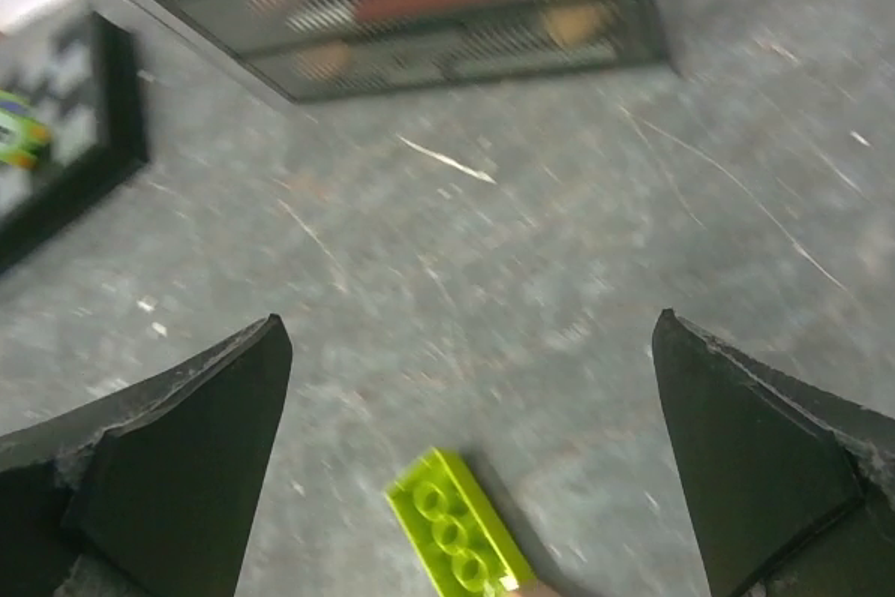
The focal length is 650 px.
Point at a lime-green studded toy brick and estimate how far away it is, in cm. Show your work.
Pixel: (472, 558)
Opposite edges: (420, 557), (494, 511)
Span in the image = √((494 - 420)² + (557 - 511)²) = 87 px
Actual span ≈ 3.7 cm
Depth = focal length × actual span / span in the image = 650 × 3.7 / 87 = 27.6 cm
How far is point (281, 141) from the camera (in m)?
0.421
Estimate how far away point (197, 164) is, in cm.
45.3
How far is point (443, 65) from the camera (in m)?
0.354
